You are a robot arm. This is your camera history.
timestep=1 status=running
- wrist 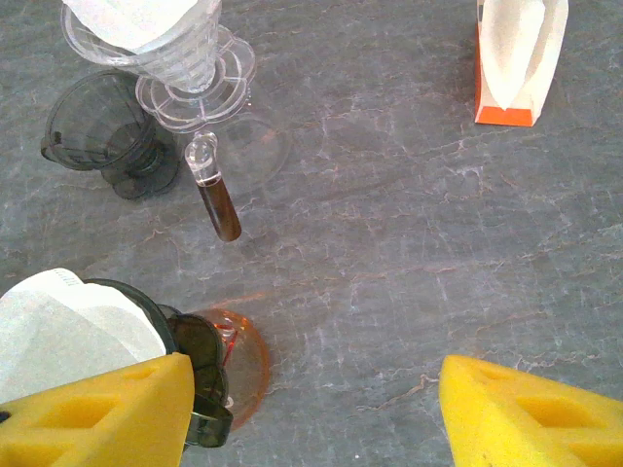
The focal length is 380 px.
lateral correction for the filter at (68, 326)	Left
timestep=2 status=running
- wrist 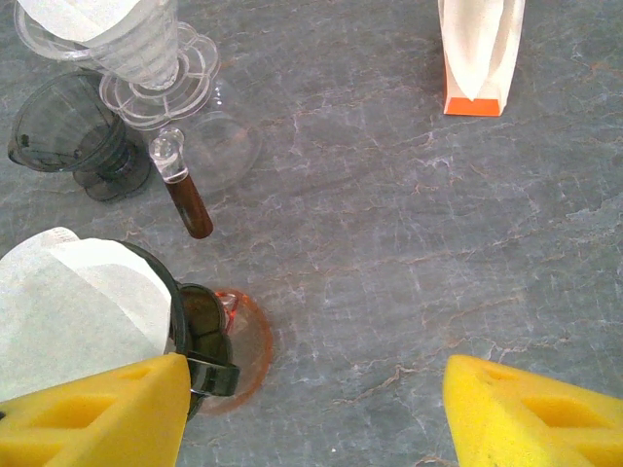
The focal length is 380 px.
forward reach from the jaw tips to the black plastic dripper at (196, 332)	8.6 centimeters
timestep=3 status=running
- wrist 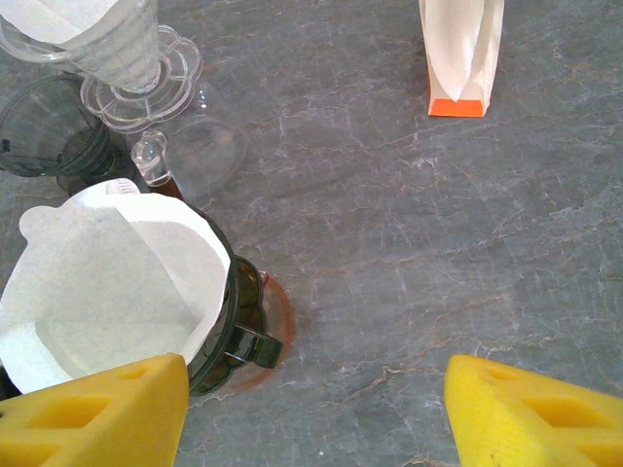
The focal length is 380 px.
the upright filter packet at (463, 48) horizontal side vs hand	Right
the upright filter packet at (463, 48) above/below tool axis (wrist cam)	7.1 centimeters up
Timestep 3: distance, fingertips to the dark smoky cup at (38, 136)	40.3 centimeters
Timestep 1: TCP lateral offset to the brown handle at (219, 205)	7.8 centimeters to the left
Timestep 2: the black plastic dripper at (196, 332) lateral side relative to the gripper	Left
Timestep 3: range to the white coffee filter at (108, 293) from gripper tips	14.0 centimeters
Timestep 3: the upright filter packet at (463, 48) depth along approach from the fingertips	28.4 centimeters
